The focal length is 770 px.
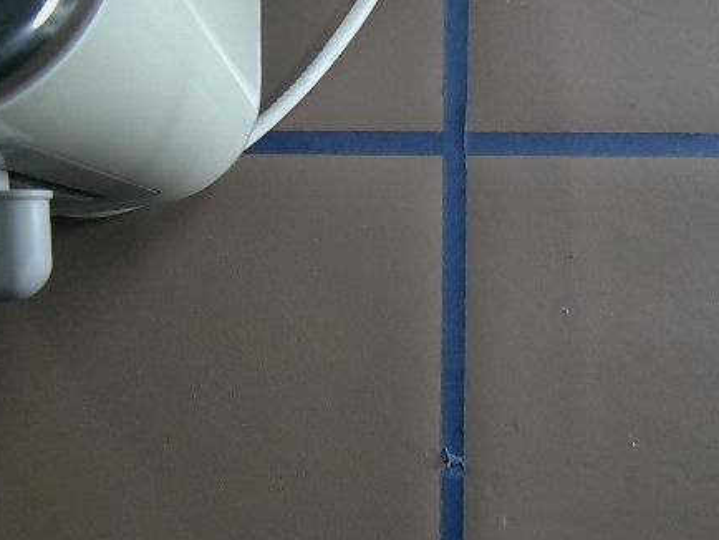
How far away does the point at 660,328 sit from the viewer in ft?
1.042

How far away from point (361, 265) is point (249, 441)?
8.8 cm

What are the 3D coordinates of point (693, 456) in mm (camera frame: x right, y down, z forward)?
(142, 79, 318)

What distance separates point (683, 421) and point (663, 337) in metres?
0.037

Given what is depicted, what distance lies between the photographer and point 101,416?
0.329 metres

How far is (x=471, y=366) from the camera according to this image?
0.321 metres

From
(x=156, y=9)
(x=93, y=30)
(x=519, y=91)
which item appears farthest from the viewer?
(x=519, y=91)

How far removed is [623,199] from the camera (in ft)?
1.041

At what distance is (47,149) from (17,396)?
0.184m

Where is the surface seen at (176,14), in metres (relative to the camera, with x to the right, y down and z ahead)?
(-0.043, -0.060, 0.186)

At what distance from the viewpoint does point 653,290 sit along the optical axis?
317 mm

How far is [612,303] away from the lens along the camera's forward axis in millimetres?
318

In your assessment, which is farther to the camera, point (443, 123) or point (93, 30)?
point (443, 123)

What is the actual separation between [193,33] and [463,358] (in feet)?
0.578

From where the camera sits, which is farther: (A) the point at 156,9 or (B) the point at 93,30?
(A) the point at 156,9

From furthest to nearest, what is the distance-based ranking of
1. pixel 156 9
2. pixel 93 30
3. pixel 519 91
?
pixel 519 91, pixel 156 9, pixel 93 30

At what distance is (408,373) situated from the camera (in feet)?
1.058

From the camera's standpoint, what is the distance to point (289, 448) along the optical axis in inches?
12.81

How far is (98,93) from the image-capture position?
0.555ft

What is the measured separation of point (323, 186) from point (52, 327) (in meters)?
0.128

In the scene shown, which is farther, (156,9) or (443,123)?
(443,123)

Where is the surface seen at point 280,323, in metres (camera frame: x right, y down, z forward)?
(-0.033, 0.023, 0.325)

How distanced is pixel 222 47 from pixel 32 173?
69mm
